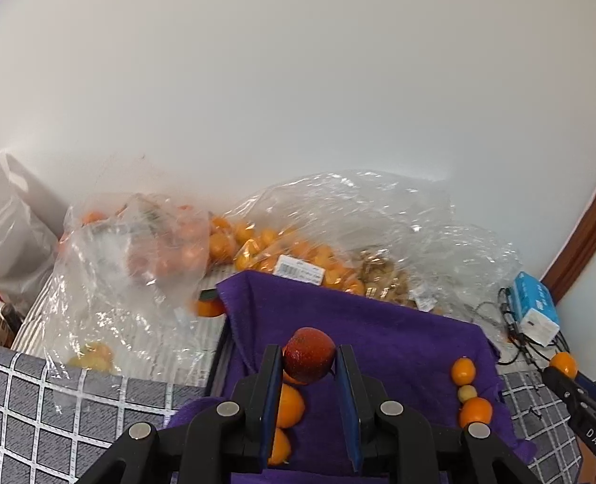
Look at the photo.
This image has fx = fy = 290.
Looking at point [229, 429] and point [525, 118], the camera sits closer to point [229, 429].
Measured in 3D, the distance from point [229, 429] to point [439, 69] is 42.7 centimetres.
Between point [510, 290] and point [240, 209], the object deeper in the scene is point [510, 290].
Along the camera's viewing axis, point [500, 139] is 35.9 centimetres out.
Depth-wise, of point [155, 367] and point [439, 69], the nearer is point [155, 367].
Between point [155, 367] and point [510, 290], the distance is 66.0 centimetres.
The direct distance between point [240, 209] and point [500, 139] works out to 40.7 centimetres.
